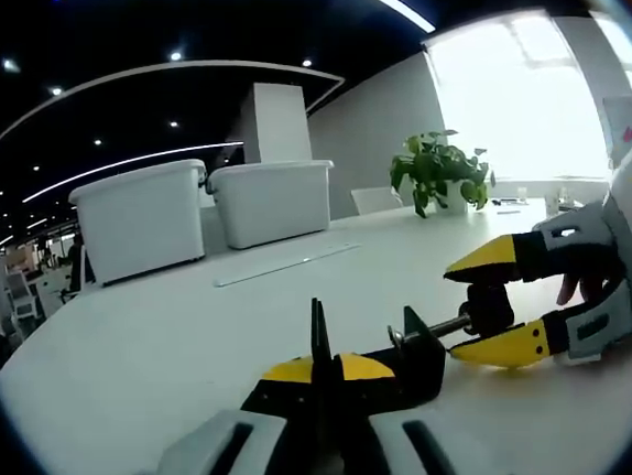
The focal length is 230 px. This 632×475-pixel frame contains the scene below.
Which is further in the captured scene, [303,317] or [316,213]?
[316,213]

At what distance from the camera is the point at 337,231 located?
76.0cm

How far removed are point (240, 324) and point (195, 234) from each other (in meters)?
0.464

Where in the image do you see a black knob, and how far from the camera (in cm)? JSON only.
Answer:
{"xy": [487, 304], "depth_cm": 9.7}

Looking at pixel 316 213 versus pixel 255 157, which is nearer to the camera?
pixel 316 213

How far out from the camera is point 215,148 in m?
4.756

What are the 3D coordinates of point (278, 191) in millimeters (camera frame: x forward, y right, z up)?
(691, -116, 140)

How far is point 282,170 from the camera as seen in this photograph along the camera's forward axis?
678mm

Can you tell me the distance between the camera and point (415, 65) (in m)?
2.054

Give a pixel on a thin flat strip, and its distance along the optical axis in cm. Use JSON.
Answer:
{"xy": [289, 265], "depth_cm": 41.2}

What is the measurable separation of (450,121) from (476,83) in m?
0.556

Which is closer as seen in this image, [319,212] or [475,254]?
[475,254]

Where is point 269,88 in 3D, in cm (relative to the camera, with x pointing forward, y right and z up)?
(268.7, -66.7, 203.9)

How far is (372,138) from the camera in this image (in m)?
3.010

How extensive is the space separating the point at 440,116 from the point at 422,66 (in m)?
0.711

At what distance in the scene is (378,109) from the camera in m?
2.786

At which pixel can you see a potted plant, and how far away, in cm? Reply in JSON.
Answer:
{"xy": [437, 173], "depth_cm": 69.4}

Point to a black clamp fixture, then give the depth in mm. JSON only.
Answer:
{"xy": [412, 363], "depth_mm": 90}

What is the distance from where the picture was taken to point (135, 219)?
18.62 inches

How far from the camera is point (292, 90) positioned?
286.9cm

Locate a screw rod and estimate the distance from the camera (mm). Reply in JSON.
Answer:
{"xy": [440, 330], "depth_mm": 102}

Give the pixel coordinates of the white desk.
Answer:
(134, 349)

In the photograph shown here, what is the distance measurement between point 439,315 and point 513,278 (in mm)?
73
